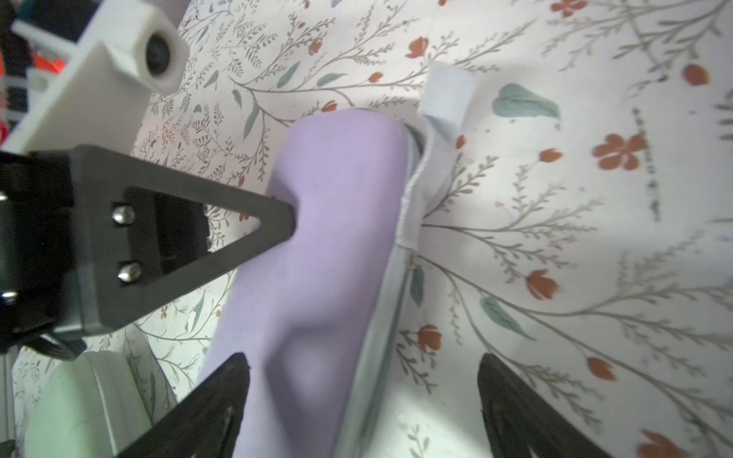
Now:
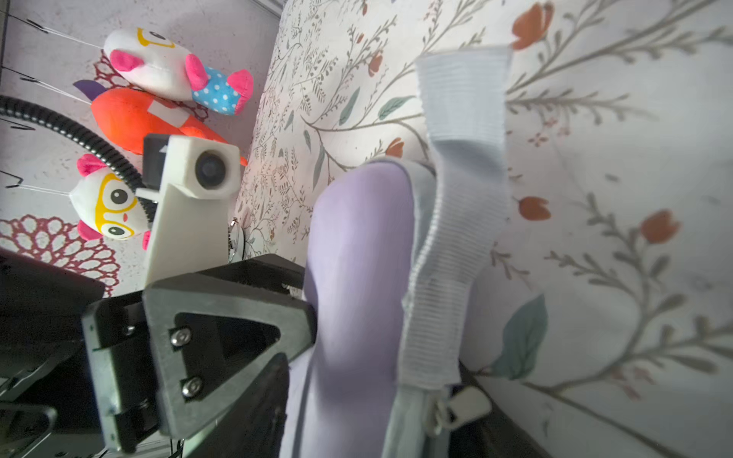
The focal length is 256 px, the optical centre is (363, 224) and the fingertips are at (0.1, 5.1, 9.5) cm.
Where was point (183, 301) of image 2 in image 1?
[141, 173]
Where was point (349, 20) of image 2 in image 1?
[290, 8]
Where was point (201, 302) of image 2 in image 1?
[166, 180]
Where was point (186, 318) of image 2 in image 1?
[131, 198]
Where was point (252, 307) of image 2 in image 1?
[231, 196]
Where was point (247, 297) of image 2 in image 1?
[226, 186]
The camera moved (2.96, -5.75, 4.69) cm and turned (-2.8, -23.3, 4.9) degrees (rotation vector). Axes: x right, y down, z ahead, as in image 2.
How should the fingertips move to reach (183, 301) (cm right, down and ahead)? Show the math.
Same point in image 1: (141, 173)
Lens distortion: small, but non-square pixels can throw off triangulation
Depth by eye ~ 11.2 cm
Right of the camera ~ -7.9 cm
Down from the camera ~ 3.2 cm
From the fingertips = (right, down, depth) - fingertips = (-7.9, 3.2, 11.2) - (0.1, 5.1, 9.5) = (-8.0, -1.9, 1.7) cm
Would the fingertips close on that exact spot? no
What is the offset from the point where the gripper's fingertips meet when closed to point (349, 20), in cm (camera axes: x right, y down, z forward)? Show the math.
Same point in image 1: (290, 8)
Lens distortion: small
With the camera's turn undone = (290, 8) rotated by (2.8, 23.3, -4.9) degrees = (377, -1)
Parallax in x = 377 - 349 = 28 px
Pixels from centre = 377 - 363 = 14 px
Depth = (focal length * move right - pixels from centre * move ahead) / parallax = (256 * 2.96 - 14 * 4.69) / 28 = (757.76 - 65.66) / 28 = 692.1 / 28 = 24.7 cm
Right of the camera ~ -1.4 cm
Down from the camera ~ -18.3 cm
From the fingertips = (right, down, depth) - fingertips = (-1.4, -18.3, 24.7) - (0.1, 5.1, 9.5) = (-1.5, -23.4, 15.2) cm
Would the fingertips close on that exact spot? no
